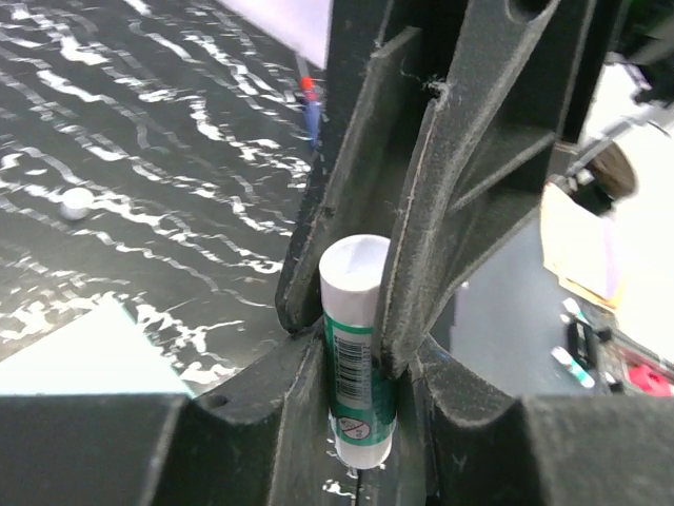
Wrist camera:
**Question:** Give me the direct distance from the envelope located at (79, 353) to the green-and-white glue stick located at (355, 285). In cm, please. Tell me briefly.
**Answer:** Estimated: 35.7 cm.

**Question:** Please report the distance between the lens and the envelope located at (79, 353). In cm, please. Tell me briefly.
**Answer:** That's 37.7 cm.

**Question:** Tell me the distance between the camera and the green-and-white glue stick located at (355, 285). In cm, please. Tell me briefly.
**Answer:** 9.7 cm.

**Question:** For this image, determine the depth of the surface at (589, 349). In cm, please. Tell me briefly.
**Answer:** 75.0 cm.

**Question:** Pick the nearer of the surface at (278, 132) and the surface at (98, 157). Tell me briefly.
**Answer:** Should be the surface at (98, 157).

